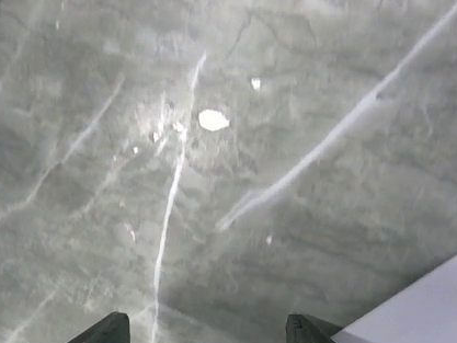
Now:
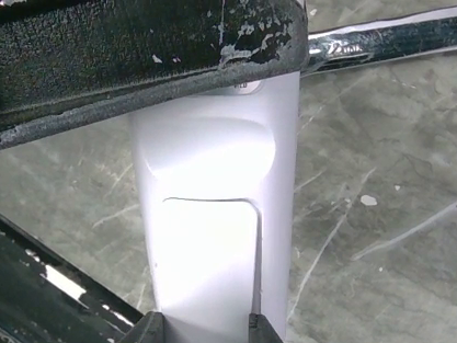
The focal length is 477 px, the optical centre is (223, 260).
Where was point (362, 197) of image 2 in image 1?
[200, 116]
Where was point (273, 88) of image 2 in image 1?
moved
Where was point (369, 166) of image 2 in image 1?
[195, 51]
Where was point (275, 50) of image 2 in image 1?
moved
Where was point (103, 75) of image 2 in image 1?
moved
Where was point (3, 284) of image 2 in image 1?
out of view
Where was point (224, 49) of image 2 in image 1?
moved
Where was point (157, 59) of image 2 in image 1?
moved
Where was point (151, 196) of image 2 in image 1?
moved
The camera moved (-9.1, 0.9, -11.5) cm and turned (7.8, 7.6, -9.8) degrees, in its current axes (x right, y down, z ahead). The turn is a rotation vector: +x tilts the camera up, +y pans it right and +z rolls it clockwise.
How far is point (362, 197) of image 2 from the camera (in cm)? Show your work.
In image 1: (200, 116)
Lens distortion: small
Without the rotation = (200, 116) rotated by (-7.8, -7.6, 9.8) degrees = (157, 176)
Disparity in x = 157 − 362 = -205 px
Pixels from centre = 157 − 223 = -66 px
Depth = (focal length × move right − pixels from centre × move ahead) / disparity = (477 × (-9.1) − (-66) × (-11.5)) / (-205) = (-4340.7 − 759) / (-205) = -5099.7 / (-205) = 24.9 cm
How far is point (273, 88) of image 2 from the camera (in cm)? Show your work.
In image 1: it moved, so can't triangulate
Estimated depth ≈ 11.2 cm
